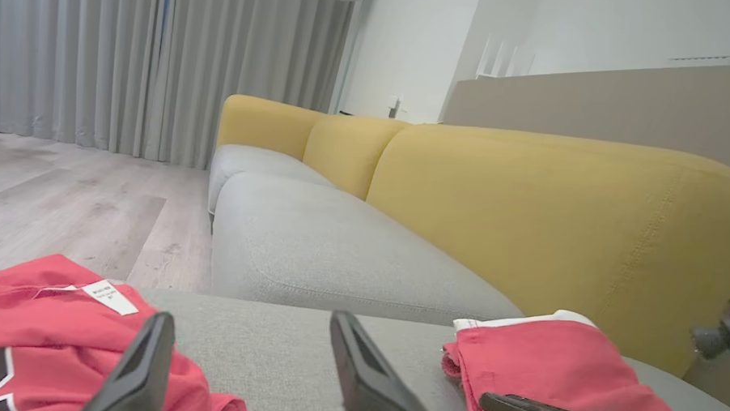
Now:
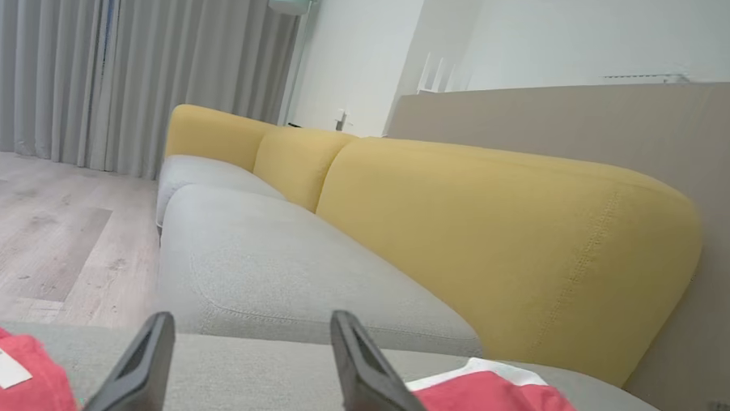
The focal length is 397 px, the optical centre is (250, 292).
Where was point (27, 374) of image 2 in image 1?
[135, 308]
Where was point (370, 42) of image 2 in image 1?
[427, 26]
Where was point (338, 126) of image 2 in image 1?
[391, 113]
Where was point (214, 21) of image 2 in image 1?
[266, 10]
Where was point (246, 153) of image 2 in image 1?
[296, 142]
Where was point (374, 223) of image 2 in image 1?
[425, 210]
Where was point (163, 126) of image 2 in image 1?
[214, 116]
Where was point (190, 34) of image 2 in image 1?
[243, 24]
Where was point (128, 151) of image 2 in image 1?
[180, 141]
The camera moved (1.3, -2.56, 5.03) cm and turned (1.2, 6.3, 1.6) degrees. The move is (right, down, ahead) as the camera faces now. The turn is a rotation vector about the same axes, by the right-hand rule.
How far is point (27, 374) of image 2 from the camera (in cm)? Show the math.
In image 1: (135, 308)
Lens distortion: small
Corrected for the turn = (135, 308) rotated by (-1.2, -6.3, -1.6) degrees = (86, 321)
Shift in x = 86 - 27 = 59 px
Pixels from centre = 86 - 250 = -164 px
Depth = (focal length * move right - pixels from centre * move ahead) / shift = (397 * 1.3 - (-164) * 5.03) / 59 = (516.1 - (-824.92)) / 59 = 1341.02 / 59 = 22.7 cm
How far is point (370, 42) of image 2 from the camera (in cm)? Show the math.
In image 1: (427, 26)
Lens distortion: small
Corrected for the turn = (427, 26) rotated by (-1.2, -6.3, -1.6) degrees = (368, 44)
Shift in x = 368 - 370 = -2 px, too small to triangulate
Depth by eye ≈ 202.7 cm
